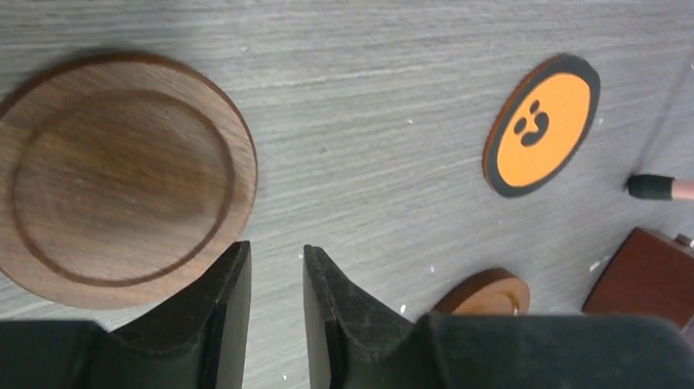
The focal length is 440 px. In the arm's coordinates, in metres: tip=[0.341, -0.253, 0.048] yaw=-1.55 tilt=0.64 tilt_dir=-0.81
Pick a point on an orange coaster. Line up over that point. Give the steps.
Orange coaster: at (543, 122)
Going straight down, the gripper lands at: (241, 219)
Gap right in the picture: about 0.183 m
Gap up in the picture: about 0.013 m
Picture right, in the arm's axes = (cos(yaw), sin(yaw)) = (cos(-1.55), sin(-1.55)) = (0.021, -1.000)
Picture up, in the arm's axes = (-sin(yaw), cos(yaw)) = (1.000, 0.021)
Move = gap right * picture right + gap up * picture up = 0.183 * (0.021, -1.000) + 0.013 * (1.000, 0.021) = (0.017, -0.183) m
Goal = tip + move = (0.341, -0.253) + (0.017, -0.183) = (0.358, -0.436) m
Length of the move = sqrt(0.017^2 + (-0.183)^2) = 0.184 m
Lined up to begin with (within 0.02 m)? 0.184 >= 0.02, so no
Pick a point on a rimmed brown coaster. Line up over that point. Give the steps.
Rimmed brown coaster: at (112, 178)
Going straight down, the gripper lands at: (241, 219)
Gap right in the picture: about -0.043 m
Gap up in the picture: about 0.026 m
Picture right, in the arm's axes = (cos(yaw), sin(yaw)) = (cos(-1.55), sin(-1.55)) = (0.021, -1.000)
Picture up, in the arm's axes = (-sin(yaw), cos(yaw)) = (1.000, 0.021)
Move = gap right * picture right + gap up * picture up = -0.043 * (0.021, -1.000) + 0.026 * (1.000, 0.021) = (0.025, 0.044) m
Goal = tip + move = (0.341, -0.253) + (0.025, 0.044) = (0.366, -0.209) m
Length of the move = sqrt(0.025^2 + 0.044^2) = 0.051 m
Lined up to begin with (within 0.02 m)? 0.051 >= 0.02, so no
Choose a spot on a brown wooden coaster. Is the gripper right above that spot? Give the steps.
Brown wooden coaster: at (492, 293)
Going straight down, the gripper lands at: (241, 219)
Gap right in the picture: about 0.172 m
Gap up in the picture: about -0.099 m
Picture right, in the arm's axes = (cos(yaw), sin(yaw)) = (cos(-1.55), sin(-1.55)) = (0.021, -1.000)
Picture up, in the arm's axes = (-sin(yaw), cos(yaw)) = (1.000, 0.021)
Move = gap right * picture right + gap up * picture up = 0.172 * (0.021, -1.000) + (-0.099) * (1.000, 0.021) = (-0.095, -0.174) m
Goal = tip + move = (0.341, -0.253) + (-0.095, -0.174) = (0.246, -0.427) m
Length of the move = sqrt((-0.095)^2 + (-0.174)^2) = 0.198 m
Lined up (within 0.02 m)? 0.198 >= 0.02, so no
